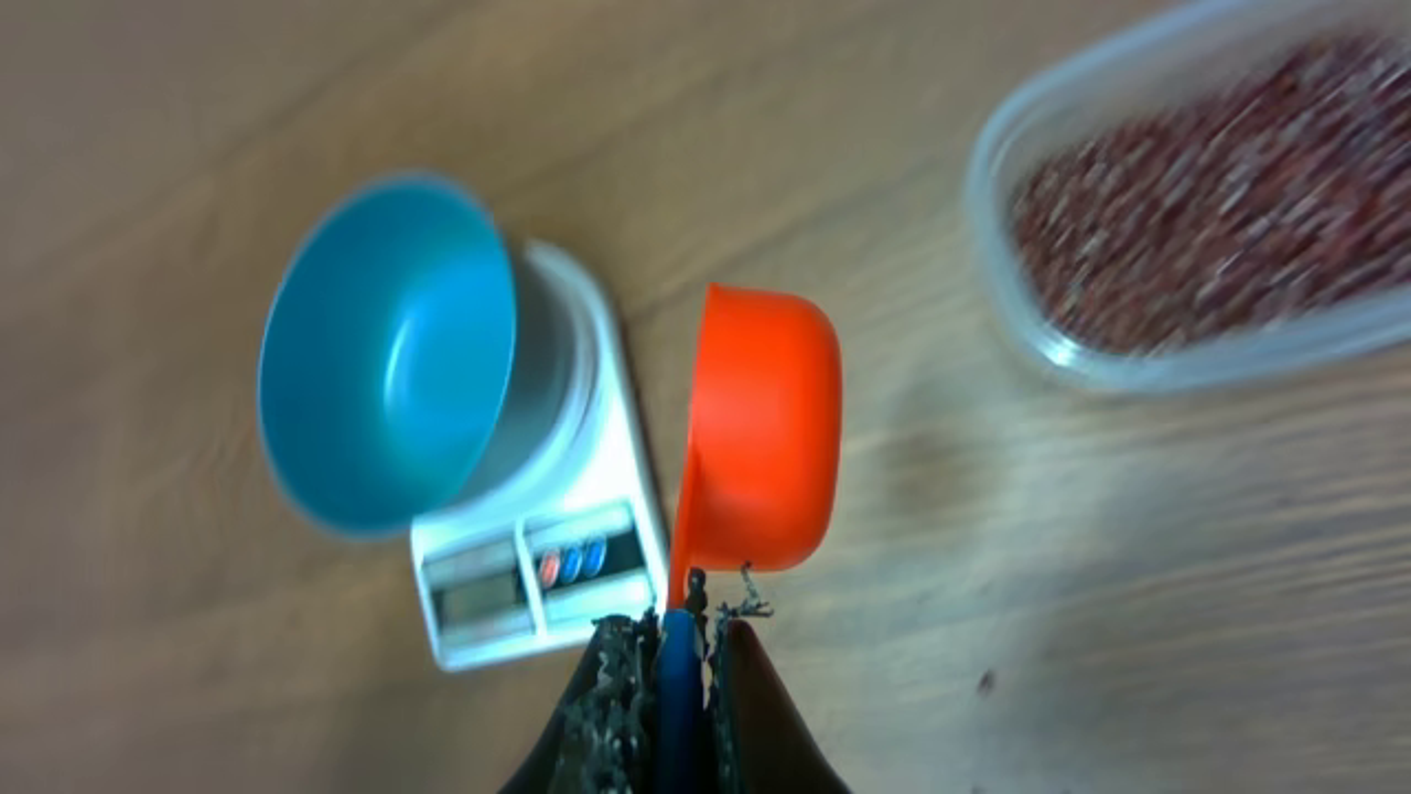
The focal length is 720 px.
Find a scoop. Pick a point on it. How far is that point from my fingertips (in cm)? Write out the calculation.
Where the fingertips would meet: pixel (698, 656), depth ≈ 9.5 cm
Scoop: pixel (766, 389), depth ≈ 13.4 cm
Forward = object depth - fingertip depth = 13.4 - 9.5 = 3.9 cm
Right of the fingertips ≈ 1.3 cm
Down from the fingertips ≈ -3.6 cm
Straight-line distance = sqrt(forward^2 + right^2 + down^2) = sqrt(3.9^2 + 1.3^2 + (-3.6)^2) = 5.5 cm
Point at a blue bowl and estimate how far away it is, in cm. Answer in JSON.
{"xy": [389, 329], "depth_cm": 40.3}
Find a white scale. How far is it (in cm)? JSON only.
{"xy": [536, 559], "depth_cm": 37.4}
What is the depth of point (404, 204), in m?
0.347
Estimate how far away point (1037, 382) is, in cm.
30.3
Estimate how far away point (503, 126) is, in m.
0.462
